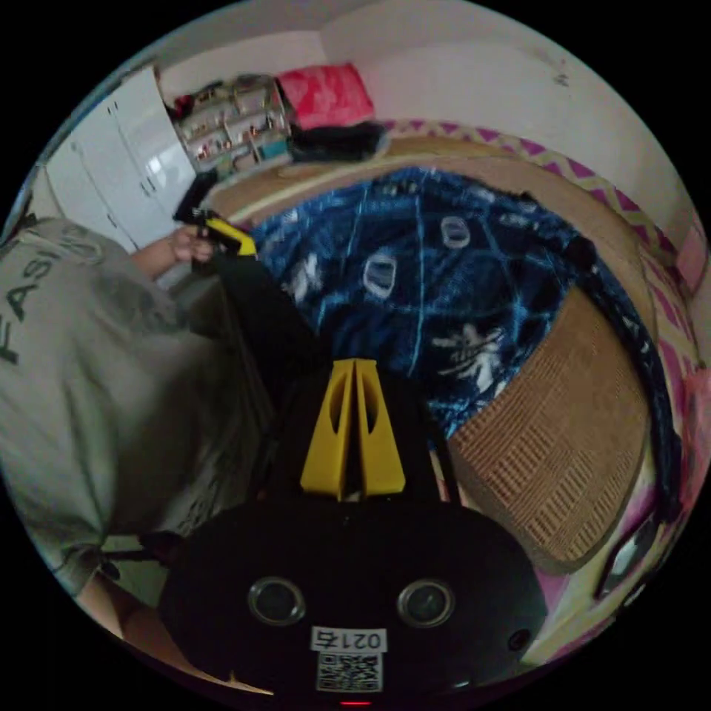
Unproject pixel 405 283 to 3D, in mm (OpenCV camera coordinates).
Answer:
(76, -127, 320)

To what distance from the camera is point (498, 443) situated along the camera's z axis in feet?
0.630

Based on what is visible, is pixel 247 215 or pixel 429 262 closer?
pixel 429 262

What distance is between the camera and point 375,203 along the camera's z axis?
458 mm

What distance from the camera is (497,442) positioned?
193mm

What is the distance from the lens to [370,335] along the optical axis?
0.287 meters

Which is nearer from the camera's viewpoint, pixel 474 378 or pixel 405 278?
pixel 474 378

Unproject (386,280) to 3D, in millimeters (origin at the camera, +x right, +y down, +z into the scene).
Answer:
(46, -135, 330)

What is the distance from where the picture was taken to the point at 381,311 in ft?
0.994

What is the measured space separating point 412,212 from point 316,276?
288 mm

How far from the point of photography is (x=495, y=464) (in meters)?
0.182

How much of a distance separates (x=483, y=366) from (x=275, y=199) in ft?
2.961

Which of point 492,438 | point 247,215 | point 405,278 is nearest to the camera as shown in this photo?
point 492,438

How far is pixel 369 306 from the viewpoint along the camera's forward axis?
1.017 feet

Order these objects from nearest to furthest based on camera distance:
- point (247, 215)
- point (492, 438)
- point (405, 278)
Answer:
point (492, 438) < point (405, 278) < point (247, 215)

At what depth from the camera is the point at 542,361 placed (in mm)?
220

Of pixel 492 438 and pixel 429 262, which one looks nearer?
pixel 492 438

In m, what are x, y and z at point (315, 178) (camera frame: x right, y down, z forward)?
(-0.181, -0.775, 0.672)

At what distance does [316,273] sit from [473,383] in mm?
325

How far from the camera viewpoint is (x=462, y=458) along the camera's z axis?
0.194 m

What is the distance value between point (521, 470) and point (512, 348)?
5.91 inches

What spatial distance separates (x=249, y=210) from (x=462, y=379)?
93.3 centimetres

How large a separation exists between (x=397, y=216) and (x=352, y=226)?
0.108m
